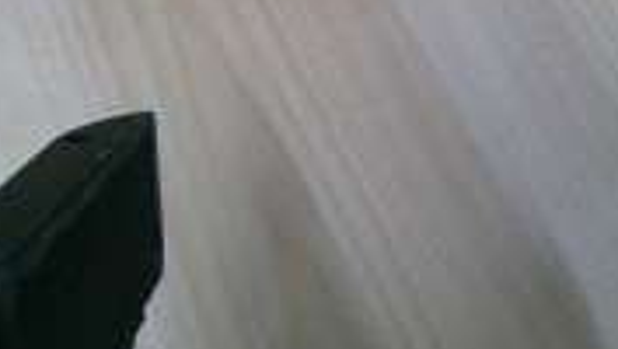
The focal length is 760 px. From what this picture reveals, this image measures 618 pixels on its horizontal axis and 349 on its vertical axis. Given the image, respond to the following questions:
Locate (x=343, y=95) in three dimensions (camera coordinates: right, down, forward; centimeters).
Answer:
(0.7, -1.5, 14.2)

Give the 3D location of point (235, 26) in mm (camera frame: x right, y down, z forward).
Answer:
(-14, -29, 146)

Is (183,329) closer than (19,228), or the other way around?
(19,228)

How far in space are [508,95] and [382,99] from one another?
0.024 metres

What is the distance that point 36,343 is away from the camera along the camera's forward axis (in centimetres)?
6.8

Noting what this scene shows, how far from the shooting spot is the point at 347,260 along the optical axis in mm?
135

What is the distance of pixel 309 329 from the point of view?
0.435 ft

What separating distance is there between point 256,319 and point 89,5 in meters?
0.069

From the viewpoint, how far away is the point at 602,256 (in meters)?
0.131

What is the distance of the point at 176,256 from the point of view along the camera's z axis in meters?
0.137

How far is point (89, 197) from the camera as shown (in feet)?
0.253

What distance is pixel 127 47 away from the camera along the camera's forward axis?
0.147 meters

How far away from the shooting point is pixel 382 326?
0.132 metres

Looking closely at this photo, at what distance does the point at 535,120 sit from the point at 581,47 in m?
0.018

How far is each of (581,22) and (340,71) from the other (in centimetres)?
4.8

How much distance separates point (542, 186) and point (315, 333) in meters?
0.048

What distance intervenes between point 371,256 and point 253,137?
0.100 ft

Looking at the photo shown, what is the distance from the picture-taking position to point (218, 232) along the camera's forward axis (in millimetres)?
137

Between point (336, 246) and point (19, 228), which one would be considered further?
point (336, 246)

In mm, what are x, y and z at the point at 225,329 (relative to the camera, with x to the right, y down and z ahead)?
(-14, 26, 134)
